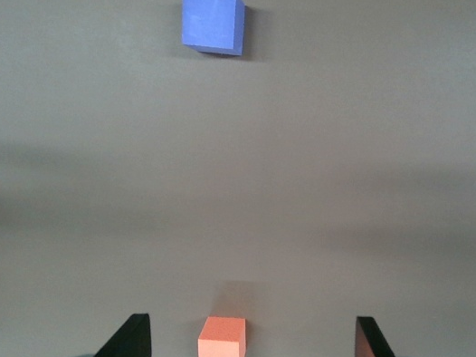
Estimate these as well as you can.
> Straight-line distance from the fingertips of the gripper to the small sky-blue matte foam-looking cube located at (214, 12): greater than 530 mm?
no
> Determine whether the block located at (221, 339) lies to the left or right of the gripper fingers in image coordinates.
left
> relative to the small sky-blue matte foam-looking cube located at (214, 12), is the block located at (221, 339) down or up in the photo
down
